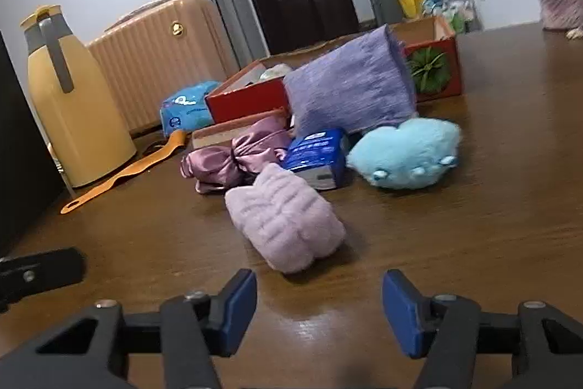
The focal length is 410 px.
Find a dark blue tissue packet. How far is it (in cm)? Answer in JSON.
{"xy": [318, 155], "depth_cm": 35.2}
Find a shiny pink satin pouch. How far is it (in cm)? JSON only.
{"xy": [231, 159], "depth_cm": 40.1}
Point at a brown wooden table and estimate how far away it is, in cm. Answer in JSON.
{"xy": [565, 203], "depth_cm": 23.3}
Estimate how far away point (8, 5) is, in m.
2.648
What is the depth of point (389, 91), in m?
0.352
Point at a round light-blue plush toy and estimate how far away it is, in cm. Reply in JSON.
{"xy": [406, 154], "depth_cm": 29.5}
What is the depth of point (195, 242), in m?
0.337
